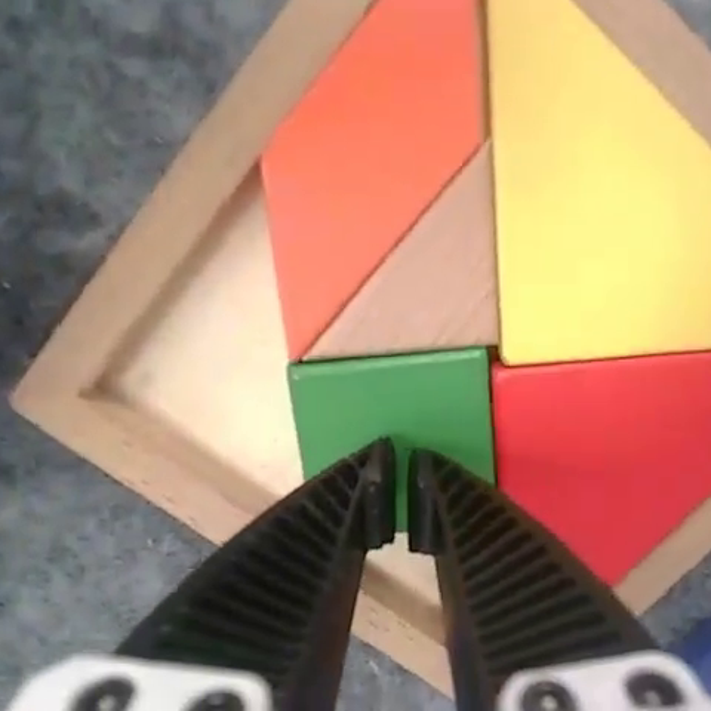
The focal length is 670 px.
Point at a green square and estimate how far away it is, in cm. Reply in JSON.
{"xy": [411, 408], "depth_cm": 11.7}
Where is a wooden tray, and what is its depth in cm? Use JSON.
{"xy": [144, 317], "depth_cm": 11.4}
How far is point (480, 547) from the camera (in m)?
0.098
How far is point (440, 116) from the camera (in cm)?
10.8
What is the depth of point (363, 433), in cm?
11.8
